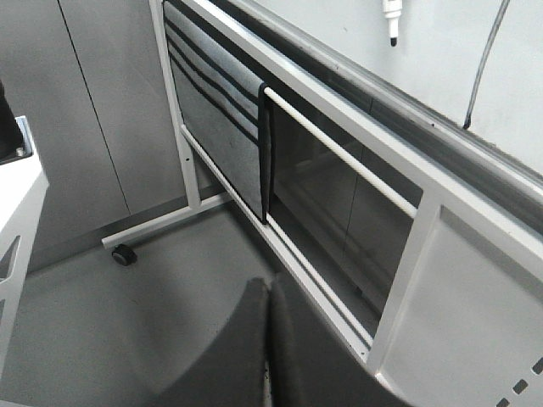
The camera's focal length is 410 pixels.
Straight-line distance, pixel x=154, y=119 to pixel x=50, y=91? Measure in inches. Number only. 9.1
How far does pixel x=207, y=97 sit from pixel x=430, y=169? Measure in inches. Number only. 20.5
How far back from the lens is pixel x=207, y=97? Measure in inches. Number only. 30.8
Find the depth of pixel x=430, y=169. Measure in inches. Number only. 14.3
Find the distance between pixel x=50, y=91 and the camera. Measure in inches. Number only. 34.5
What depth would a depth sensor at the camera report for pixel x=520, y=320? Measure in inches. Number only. 13.6
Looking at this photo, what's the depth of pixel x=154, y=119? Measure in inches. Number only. 40.5
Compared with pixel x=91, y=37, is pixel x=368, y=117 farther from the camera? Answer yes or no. no
